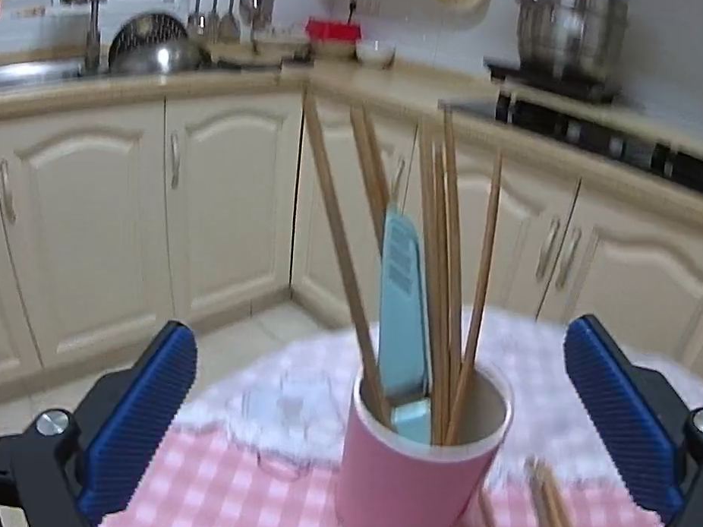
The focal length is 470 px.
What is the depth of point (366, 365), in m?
0.23
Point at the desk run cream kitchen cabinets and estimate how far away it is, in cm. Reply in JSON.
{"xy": [86, 218], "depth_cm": 93.5}
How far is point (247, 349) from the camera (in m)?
1.33
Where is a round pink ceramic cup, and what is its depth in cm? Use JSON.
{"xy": [420, 468], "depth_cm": 18.0}
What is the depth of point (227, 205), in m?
1.25
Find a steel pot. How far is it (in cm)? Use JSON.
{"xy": [572, 24], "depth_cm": 96.7}
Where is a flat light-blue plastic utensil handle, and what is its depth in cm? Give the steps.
Pixel: (403, 309)
Endpoints: (380, 324), (428, 322)
Apparent size = sqrt((428 - 380)^2 + (324 - 322)^2) = 48 px
True size: about 2.5 cm
Depth = focal length * true size / apparent size = 470 * 2.5 / 48 = 24.5 cm
